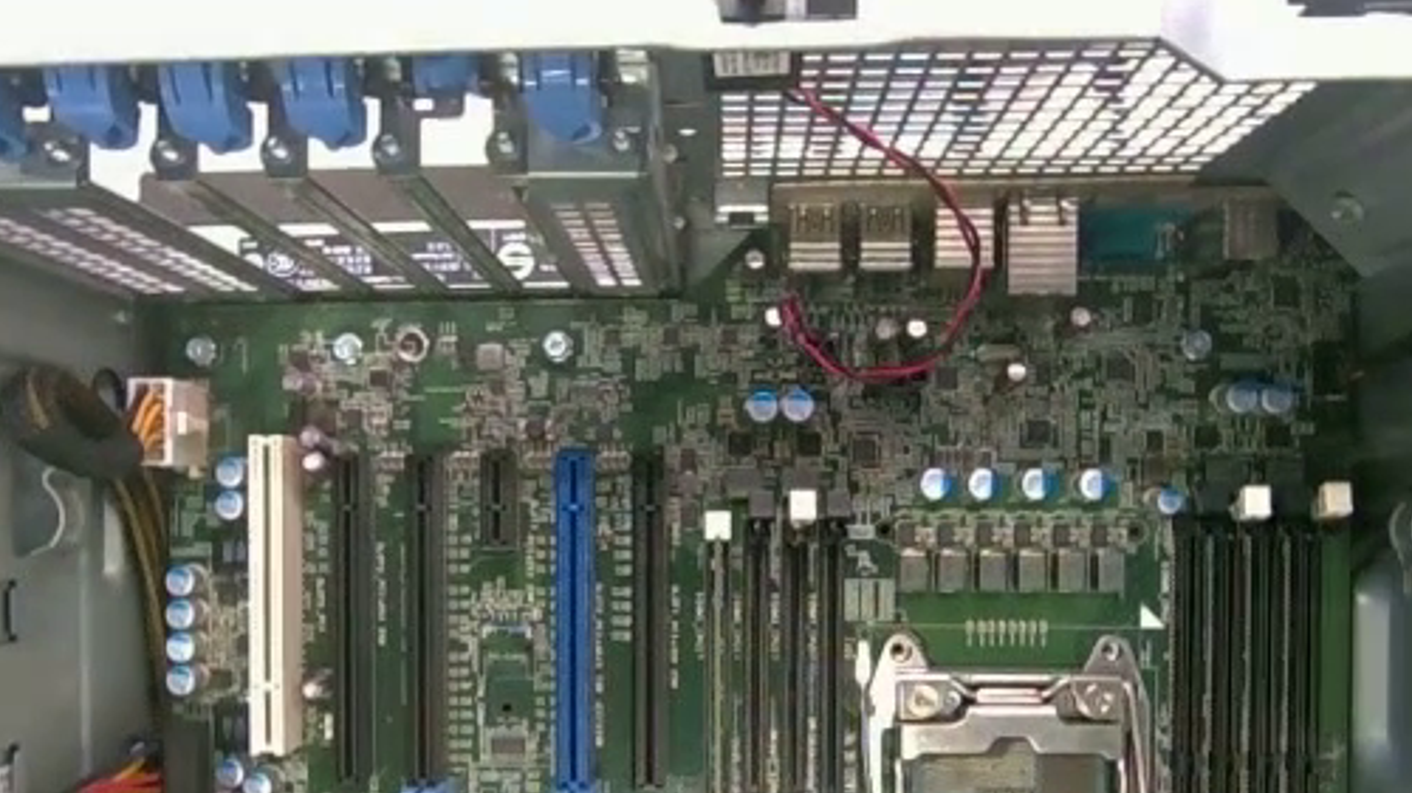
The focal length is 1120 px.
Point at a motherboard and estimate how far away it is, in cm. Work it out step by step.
Pixel: (597, 616)
Edge pixels: (171, 669), (1346, 685)
Span in pixels = √((1346 − 171)² + (685 − 669)²) = 1175 px
Actual span ≈ 31.7 cm
Distance = focal length × actual span / span in pixels = 1120 × 31.7 / 1175 = 30.2 cm
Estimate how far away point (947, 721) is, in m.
0.294
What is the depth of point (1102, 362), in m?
0.297
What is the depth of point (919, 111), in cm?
21.6
